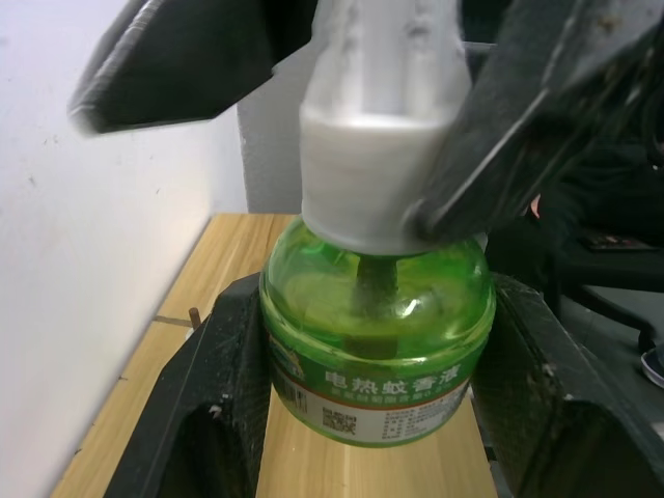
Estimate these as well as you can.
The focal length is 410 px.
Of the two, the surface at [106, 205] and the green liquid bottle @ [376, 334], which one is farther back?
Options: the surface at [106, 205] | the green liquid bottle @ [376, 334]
the surface at [106, 205]
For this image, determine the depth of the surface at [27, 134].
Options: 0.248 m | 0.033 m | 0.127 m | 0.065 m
0.248 m
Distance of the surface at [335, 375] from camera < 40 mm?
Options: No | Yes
No
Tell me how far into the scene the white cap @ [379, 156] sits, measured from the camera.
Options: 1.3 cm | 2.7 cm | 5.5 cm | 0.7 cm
5.5 cm
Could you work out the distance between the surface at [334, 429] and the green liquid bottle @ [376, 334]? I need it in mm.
23 mm.
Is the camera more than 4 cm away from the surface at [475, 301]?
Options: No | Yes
Yes
